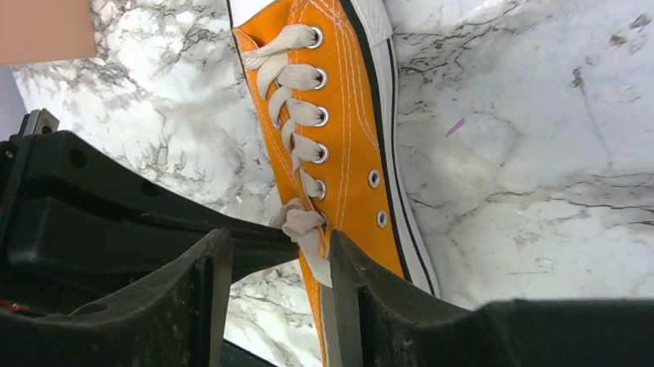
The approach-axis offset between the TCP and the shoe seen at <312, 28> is 7 centimeters.
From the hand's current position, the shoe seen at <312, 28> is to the right.
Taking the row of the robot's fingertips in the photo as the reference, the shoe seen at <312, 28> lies above it.
